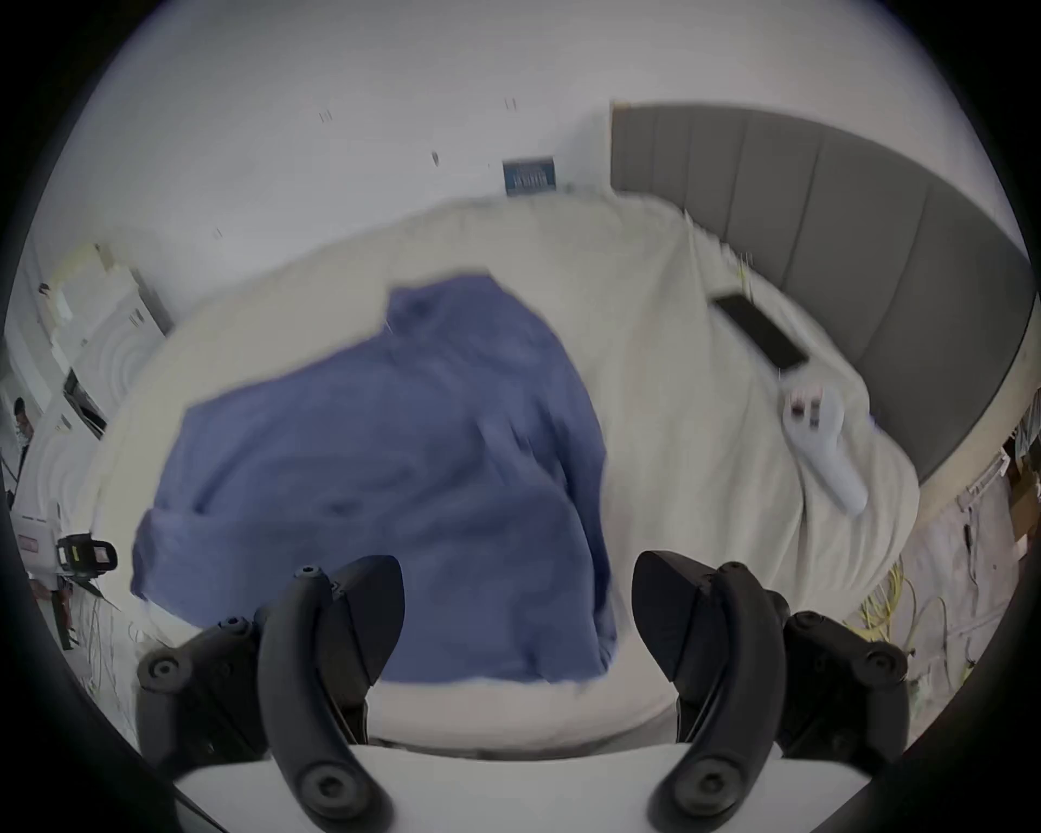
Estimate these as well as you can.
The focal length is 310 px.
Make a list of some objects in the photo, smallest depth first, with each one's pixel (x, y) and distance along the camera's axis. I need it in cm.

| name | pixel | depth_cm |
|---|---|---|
| blue shirt | [460, 442] | 25.2 |
| black electronic device | [775, 346] | 28.2 |
| dark blue box | [528, 175] | 86.2 |

